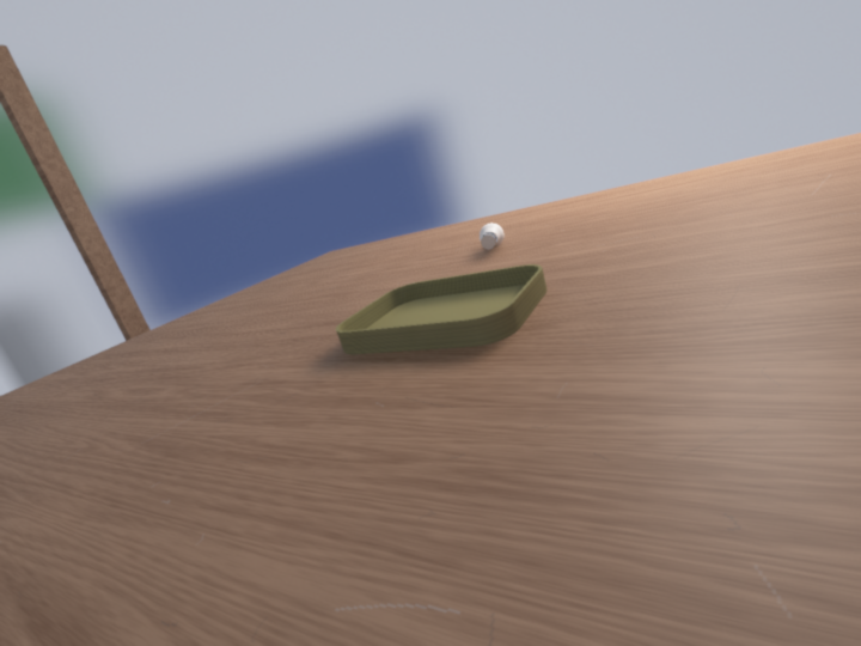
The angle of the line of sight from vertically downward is 73 deg.
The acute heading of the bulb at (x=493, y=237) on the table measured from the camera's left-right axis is 77 deg.
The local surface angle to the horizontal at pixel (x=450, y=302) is 0 deg.
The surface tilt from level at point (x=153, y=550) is 0 deg.
